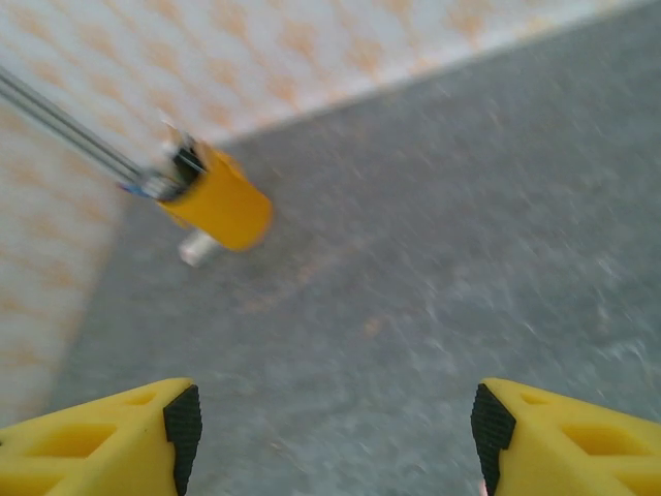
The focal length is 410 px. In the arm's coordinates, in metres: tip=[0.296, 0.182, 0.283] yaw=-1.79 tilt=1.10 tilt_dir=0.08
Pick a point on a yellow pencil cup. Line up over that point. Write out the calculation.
Yellow pencil cup: pixel (223, 206)
Spot straight below the gripper: (520, 467)
Offset right in the image ~ -0.266 m
Offset up in the image ~ 0.286 m
Image right, in the arm's axes = (cos(yaw), sin(yaw)) = (cos(-1.79), sin(-1.79)) = (-0.217, -0.976)
Image up, in the arm's axes = (-sin(yaw), cos(yaw)) = (0.976, -0.217)
Move = offset right * image right + offset up * image up = -0.266 * (-0.217, -0.976) + 0.286 * (0.976, -0.217) = (0.337, 0.198) m
New position = tip + move = (0.296, 0.182) + (0.337, 0.198) = (0.633, 0.380) m
Distance to move = sqrt(0.337**2 + 0.198**2) = 0.391 m
Lined up to begin with (within 0.02 m)? 0.391 >= 0.02, so no
